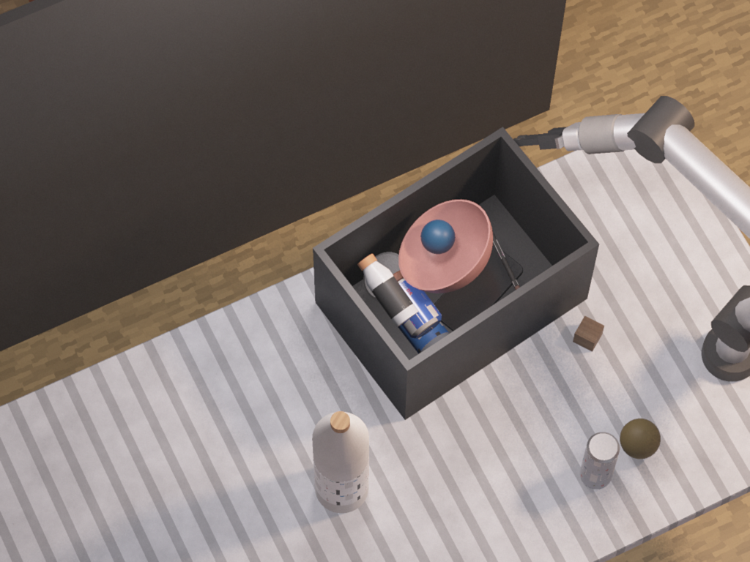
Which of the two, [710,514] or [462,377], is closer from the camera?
[462,377]

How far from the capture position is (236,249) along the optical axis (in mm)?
4668

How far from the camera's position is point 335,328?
12.911ft

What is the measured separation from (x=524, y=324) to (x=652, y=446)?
0.951ft

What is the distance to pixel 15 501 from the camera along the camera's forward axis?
381.0cm

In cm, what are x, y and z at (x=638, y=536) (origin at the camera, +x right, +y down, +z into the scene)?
(42.6, 41.4, 379.1)

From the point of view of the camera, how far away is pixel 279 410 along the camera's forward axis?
3.877m

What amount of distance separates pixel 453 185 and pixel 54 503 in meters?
0.838

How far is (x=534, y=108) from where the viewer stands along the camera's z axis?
476.0cm

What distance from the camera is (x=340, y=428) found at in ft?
11.593

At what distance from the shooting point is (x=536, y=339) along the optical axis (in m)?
3.932

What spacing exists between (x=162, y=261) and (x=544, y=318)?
96.9cm

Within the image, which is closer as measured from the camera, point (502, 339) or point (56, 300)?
point (502, 339)

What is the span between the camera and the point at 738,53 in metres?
4.857

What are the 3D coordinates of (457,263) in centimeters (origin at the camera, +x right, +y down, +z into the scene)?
(13.4, -2.9, 381.7)

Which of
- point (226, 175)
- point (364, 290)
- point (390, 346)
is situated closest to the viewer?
point (390, 346)

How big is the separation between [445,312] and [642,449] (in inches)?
15.59

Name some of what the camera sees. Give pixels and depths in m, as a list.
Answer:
- cube (588, 334): 3.895 m
